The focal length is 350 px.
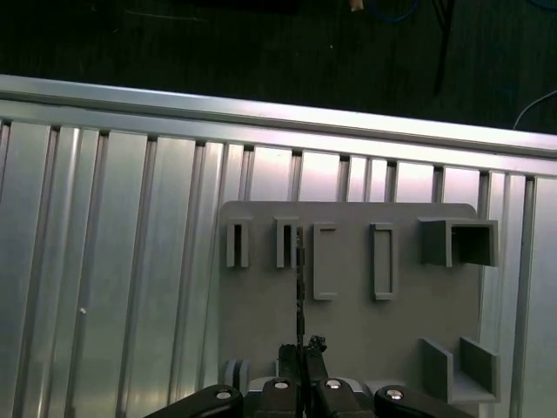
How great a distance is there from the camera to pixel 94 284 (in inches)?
10.72

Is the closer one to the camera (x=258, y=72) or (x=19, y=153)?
(x=19, y=153)

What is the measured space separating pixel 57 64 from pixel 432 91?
47.91 inches

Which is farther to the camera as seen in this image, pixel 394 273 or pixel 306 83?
pixel 306 83

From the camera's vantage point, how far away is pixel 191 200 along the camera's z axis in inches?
10.97

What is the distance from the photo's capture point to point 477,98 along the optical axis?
3.706 ft

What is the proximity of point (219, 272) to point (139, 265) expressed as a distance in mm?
65

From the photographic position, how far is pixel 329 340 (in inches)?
10.64

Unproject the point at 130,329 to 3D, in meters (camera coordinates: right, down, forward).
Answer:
(-0.117, 0.092, 0.272)

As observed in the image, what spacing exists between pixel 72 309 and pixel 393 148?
290 millimetres

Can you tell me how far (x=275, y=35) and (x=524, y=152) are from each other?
3.252ft

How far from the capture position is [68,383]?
0.269 m

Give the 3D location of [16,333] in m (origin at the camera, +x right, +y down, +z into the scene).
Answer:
(-0.206, 0.095, 0.269)

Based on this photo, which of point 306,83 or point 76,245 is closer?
point 76,245

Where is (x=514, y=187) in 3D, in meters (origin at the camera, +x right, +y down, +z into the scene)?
(0.200, -0.022, 0.288)

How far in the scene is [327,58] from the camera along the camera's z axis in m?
1.109

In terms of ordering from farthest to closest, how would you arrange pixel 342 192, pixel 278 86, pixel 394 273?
pixel 278 86
pixel 342 192
pixel 394 273

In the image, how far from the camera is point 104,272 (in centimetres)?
27.3

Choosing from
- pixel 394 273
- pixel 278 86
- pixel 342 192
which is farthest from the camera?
pixel 278 86

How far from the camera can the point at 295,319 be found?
0.270 meters

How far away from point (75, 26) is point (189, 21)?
367 mm

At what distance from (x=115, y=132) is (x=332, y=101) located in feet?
3.035

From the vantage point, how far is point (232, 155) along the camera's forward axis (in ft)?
0.921
